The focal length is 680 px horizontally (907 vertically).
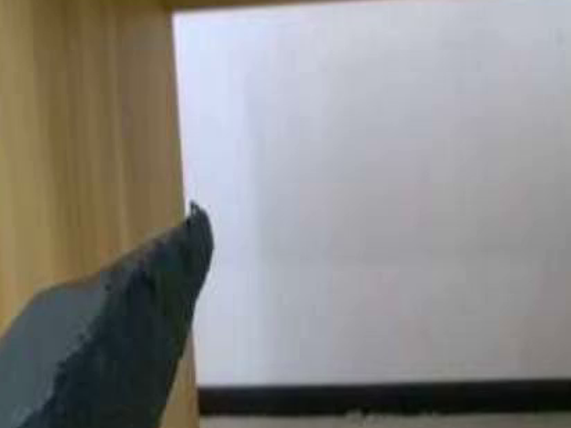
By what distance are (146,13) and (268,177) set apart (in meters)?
0.405

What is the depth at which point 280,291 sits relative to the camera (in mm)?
1322

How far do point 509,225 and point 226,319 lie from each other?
560 millimetres

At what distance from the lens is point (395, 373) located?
1269 millimetres

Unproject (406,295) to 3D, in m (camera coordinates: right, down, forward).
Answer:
(0.228, 0.115, 1.253)

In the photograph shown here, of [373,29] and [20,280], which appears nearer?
[20,280]

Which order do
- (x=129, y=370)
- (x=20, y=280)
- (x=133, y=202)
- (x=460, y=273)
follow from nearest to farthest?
(x=129, y=370) < (x=20, y=280) < (x=133, y=202) < (x=460, y=273)

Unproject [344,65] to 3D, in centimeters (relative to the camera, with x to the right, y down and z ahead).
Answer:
(11.1, -20.5, 125.2)

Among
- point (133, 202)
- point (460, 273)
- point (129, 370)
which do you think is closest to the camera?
point (129, 370)

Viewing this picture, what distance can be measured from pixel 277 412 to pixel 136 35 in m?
0.630

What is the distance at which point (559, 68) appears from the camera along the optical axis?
1142 mm

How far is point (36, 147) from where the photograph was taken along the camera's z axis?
2.417 ft

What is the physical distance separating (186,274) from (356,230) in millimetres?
1161

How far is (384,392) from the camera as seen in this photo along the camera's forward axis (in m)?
1.272

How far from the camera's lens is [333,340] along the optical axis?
1299 mm

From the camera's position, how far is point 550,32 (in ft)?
3.738

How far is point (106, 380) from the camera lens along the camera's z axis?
0.097m

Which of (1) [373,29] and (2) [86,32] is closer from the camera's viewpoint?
(2) [86,32]

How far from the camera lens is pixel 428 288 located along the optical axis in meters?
1.241

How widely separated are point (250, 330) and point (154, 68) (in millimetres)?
494

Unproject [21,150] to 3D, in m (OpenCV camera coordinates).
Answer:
(-0.245, -0.045, 0.713)

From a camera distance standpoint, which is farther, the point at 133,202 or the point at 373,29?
the point at 373,29

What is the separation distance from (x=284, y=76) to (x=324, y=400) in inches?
18.37
